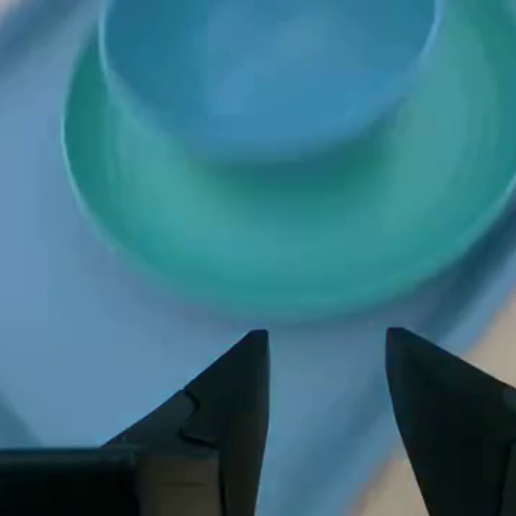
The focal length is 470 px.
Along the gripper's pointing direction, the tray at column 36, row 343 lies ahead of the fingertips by 12.3 cm.
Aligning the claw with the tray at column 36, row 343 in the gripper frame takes 14.2 cm to the left and 7.1 cm down.
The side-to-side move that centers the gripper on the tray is 14.2 cm to the left.
